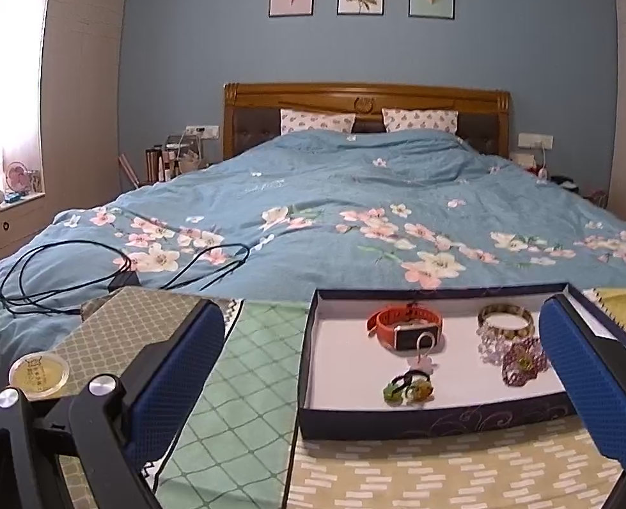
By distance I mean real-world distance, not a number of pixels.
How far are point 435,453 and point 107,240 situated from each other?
2.867ft

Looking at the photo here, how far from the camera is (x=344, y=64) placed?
2223 millimetres

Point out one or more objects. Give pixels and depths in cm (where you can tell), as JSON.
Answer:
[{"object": "gold bangle", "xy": [506, 320]}, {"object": "looped black cable", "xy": [56, 277]}, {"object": "yellow brick-patterned cloth", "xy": [440, 500], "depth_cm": 20.0}, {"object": "green lattice cloth", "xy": [243, 391], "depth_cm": 30.9}, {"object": "small green-and-black hair tie", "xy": [409, 385]}, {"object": "shallow dark-blue tray", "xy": [428, 424], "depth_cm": 24.7}]

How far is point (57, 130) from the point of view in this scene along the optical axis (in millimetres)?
1997

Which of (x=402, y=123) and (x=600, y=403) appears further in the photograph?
(x=402, y=123)

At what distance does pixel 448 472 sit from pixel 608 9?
3.008 metres

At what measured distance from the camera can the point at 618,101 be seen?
1.925 m

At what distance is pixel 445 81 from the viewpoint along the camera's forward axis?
2154 mm

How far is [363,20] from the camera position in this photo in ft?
6.904

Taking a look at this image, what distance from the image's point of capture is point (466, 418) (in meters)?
0.244

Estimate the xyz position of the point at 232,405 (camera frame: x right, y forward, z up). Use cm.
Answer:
(-6.6, 29.2, -12.0)

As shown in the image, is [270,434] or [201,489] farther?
[270,434]

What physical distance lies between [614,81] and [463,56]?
1152 mm

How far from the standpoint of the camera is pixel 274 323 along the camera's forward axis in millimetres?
410

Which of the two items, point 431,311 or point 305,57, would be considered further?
point 305,57

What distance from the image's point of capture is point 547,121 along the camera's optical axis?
6.947 feet

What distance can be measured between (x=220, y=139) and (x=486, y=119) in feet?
5.645

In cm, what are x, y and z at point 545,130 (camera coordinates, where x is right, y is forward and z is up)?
(149.7, 214.2, 77.4)
